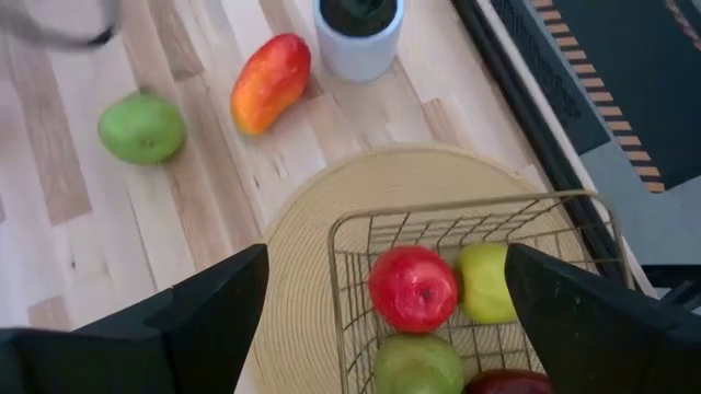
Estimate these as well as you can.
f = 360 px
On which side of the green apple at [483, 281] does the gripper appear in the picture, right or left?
Left.
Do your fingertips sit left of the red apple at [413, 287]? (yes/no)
Yes.
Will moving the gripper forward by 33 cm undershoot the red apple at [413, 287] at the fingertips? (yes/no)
No.
